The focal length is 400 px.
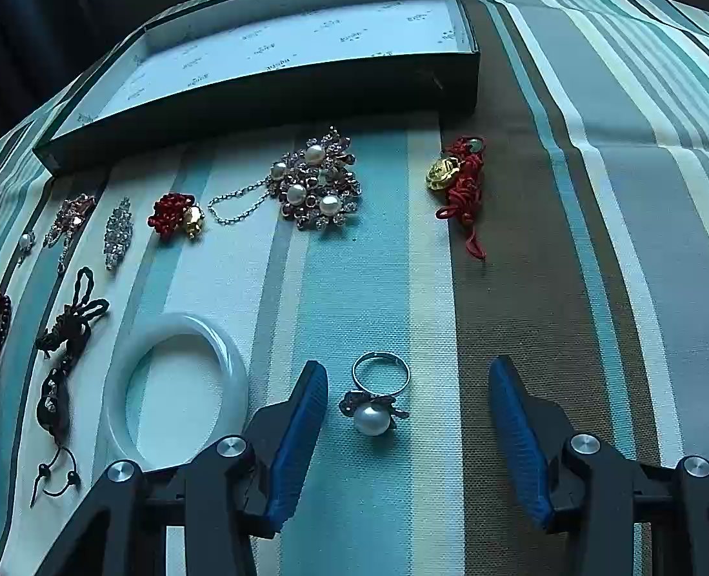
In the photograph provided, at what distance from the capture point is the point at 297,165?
7.01 inches

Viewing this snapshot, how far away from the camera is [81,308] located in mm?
159

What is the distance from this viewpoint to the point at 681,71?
0.626 ft

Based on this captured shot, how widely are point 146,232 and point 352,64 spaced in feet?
0.454

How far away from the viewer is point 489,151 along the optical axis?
172 mm

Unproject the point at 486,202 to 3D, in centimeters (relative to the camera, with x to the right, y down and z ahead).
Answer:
(5.5, -3.6, 15.8)

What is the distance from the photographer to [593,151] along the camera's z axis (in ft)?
0.525

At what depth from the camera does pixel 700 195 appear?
5.36 inches

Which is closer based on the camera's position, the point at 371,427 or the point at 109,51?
the point at 371,427

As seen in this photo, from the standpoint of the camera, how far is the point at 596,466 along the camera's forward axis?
64mm

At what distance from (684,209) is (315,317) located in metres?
0.175

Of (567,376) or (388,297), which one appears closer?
(567,376)

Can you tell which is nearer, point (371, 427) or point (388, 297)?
point (371, 427)

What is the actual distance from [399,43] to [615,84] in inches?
6.06

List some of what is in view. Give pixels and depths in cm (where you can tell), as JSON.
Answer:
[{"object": "pearl ring", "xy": [375, 397]}, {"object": "striped tabletop", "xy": [693, 240], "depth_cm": 12.7}]

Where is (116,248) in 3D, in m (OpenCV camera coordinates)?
(-0.129, -0.019, 0.184)

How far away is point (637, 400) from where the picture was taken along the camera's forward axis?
0.347ft

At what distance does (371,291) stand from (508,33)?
0.238m
